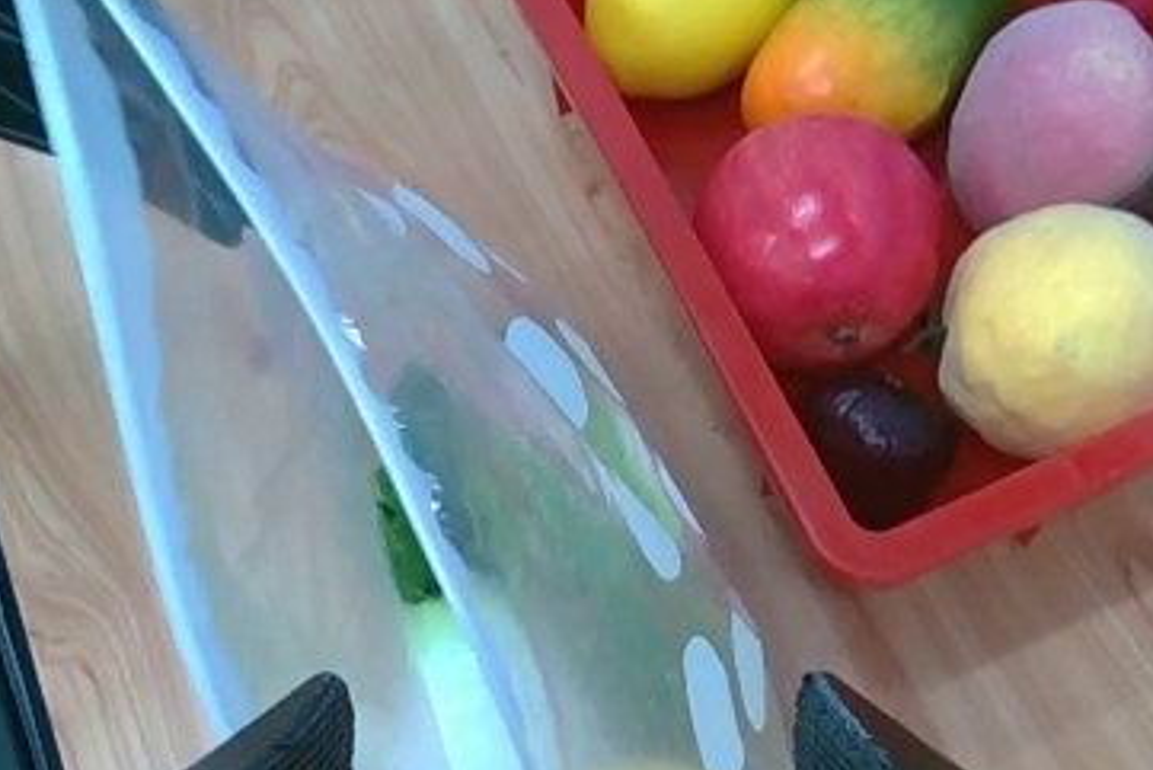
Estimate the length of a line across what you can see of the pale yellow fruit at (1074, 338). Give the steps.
True size ≈ 6.7 cm
Opposite edges: (1019, 219), (1113, 422)
Size in the image = √((1113 - 1019)² + (422 - 219)²) = 224 px
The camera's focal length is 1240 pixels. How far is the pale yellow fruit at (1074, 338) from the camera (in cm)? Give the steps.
Distance = focal length · true size / size in the image = 1240 · 6.7 / 224 = 37.1 cm
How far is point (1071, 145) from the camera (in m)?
0.38
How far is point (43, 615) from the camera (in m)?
0.45
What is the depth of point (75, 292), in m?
0.49
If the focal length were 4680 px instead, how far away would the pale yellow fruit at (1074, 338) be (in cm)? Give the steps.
Distance = focal length · true size / size in the image = 4680 · 6.7 / 224 = 140.0 cm
